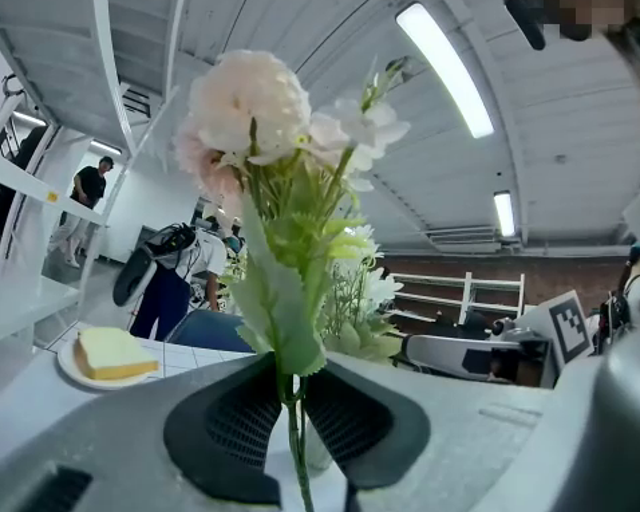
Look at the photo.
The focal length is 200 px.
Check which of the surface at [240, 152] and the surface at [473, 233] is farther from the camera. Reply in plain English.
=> The surface at [473, 233] sits farther back.
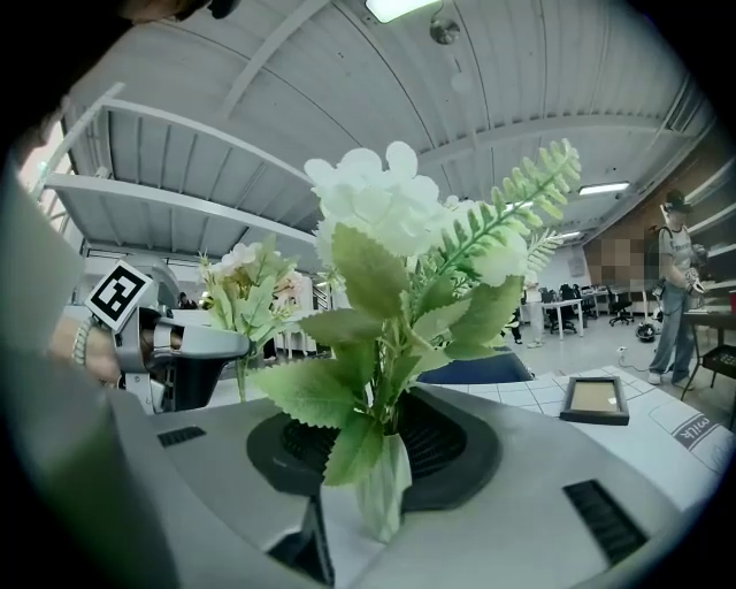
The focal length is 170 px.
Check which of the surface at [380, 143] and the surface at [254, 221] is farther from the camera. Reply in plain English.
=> The surface at [380, 143] sits farther back.
